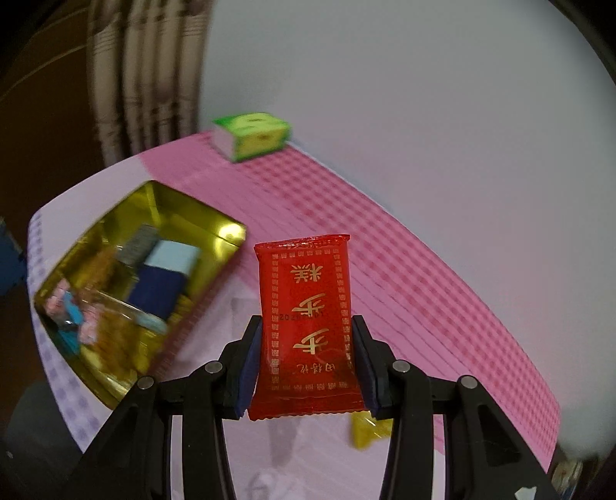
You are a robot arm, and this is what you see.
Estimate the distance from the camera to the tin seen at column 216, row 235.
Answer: 0.30 m
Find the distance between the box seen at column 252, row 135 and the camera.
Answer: 0.38 m
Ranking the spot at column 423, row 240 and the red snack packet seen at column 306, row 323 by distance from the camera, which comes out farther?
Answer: the spot at column 423, row 240
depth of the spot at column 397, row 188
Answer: 0.40 m
